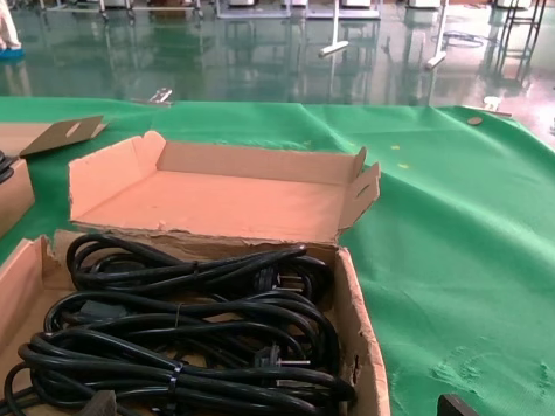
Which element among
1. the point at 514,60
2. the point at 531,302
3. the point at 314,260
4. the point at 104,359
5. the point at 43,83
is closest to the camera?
the point at 104,359

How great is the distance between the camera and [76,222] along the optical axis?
0.385 metres

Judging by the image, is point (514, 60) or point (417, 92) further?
point (514, 60)

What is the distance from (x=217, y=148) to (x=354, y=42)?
3731mm

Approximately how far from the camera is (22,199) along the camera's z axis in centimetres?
44.9

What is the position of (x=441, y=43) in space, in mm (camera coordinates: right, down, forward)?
(1229, -1236, 3497)

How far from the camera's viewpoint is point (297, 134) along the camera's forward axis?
633 millimetres

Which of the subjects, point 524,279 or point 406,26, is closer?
point 524,279

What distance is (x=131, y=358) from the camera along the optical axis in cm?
27.5

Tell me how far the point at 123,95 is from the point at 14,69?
1.207 meters

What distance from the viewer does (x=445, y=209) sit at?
18.40 inches

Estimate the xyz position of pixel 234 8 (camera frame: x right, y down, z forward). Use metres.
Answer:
(-0.478, -2.187, 5.039)

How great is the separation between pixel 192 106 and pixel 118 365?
20.67 inches

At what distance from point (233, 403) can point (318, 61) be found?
353.2 cm

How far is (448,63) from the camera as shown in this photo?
344.6 centimetres

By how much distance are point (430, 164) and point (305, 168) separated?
0.161 metres

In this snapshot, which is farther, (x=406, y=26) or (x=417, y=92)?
(x=406, y=26)

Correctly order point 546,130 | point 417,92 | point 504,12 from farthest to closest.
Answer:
point 504,12
point 417,92
point 546,130

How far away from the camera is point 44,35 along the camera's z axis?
443.1cm

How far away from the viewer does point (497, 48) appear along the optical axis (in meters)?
3.796

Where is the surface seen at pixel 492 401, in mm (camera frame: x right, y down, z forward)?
(132, 119, 282)

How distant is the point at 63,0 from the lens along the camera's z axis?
5327 millimetres

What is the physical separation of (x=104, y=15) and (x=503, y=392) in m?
5.459
